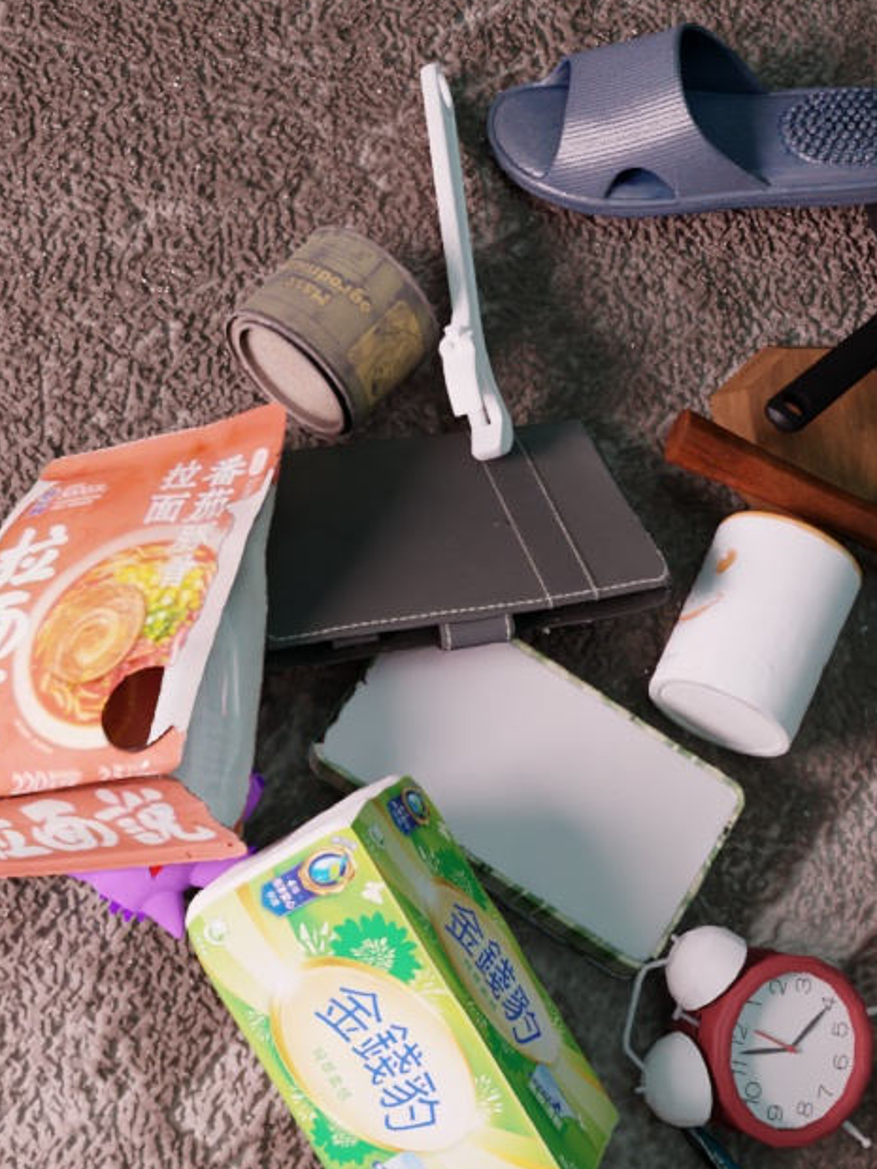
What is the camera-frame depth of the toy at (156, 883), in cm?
83.5
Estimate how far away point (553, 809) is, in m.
0.859
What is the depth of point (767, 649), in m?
0.878
